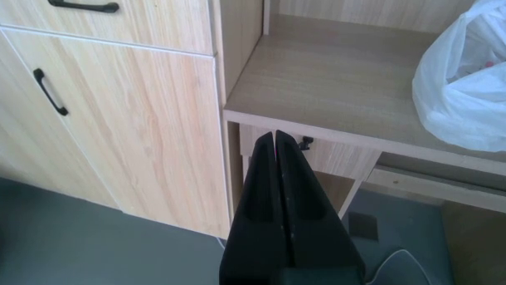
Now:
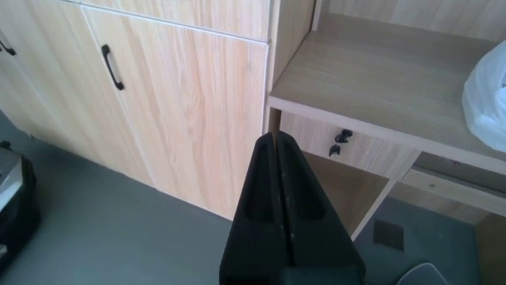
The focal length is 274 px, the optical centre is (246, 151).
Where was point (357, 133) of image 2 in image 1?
[317, 139]
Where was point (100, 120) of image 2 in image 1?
[49, 148]
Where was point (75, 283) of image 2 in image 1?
out of view
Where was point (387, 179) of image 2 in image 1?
[353, 180]
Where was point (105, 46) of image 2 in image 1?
[38, 71]
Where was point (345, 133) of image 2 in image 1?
[306, 140]
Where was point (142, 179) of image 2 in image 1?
[105, 203]
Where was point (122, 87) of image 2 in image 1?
[65, 112]
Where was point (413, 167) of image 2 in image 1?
[376, 166]
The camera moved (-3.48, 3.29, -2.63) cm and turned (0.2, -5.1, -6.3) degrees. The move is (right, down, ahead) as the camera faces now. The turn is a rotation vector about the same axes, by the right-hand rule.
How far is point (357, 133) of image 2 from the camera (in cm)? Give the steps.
Same point in image 1: (317, 139)
Lens distortion: small
Corrected for the turn = (317, 139) rotated by (-0.2, 5.1, 6.3) degrees = (345, 149)
Disparity in y = 149 - 133 = 16 px
Pixels from centre = 149 - 151 = -2 px
Depth = (focal length · move down - pixels from centre · move ahead) / disparity = (274 · 3.29 - (-2) · (-2.63)) / 16 = (901.46 - 5.26) / 16 = 896.2 / 16 = 56.0 cm
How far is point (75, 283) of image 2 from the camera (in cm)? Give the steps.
Same point in image 1: out of view, so can't triangulate
Depth by eye ≈ 87.6 cm
